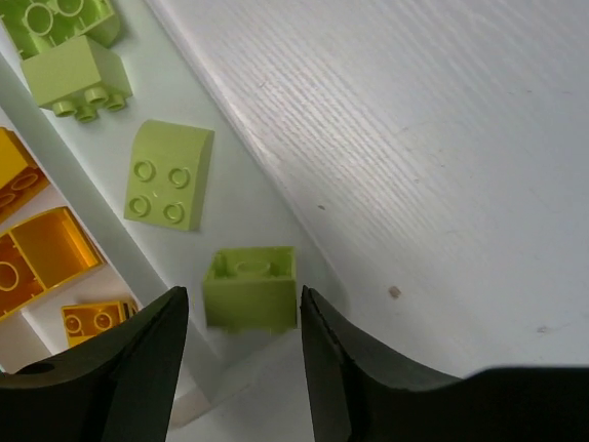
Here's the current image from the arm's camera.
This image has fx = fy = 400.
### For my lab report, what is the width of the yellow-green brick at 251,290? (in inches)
approx. 1.3 inches

